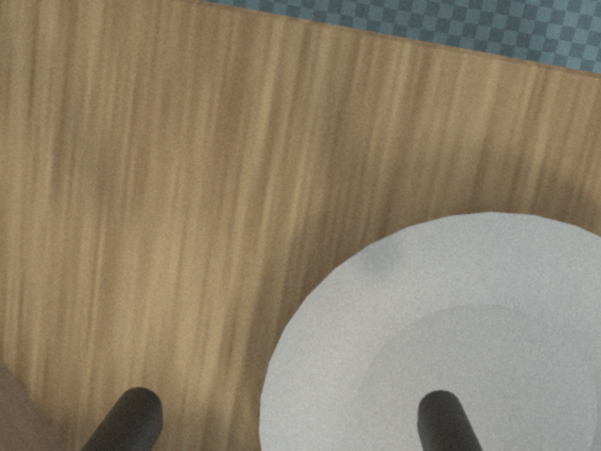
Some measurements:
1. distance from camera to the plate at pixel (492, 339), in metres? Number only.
0.189
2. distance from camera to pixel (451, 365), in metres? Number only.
0.192
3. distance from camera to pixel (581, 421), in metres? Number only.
0.192
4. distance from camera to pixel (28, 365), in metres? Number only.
0.211
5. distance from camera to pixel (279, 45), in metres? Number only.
0.180
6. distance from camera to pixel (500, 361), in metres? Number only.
0.190
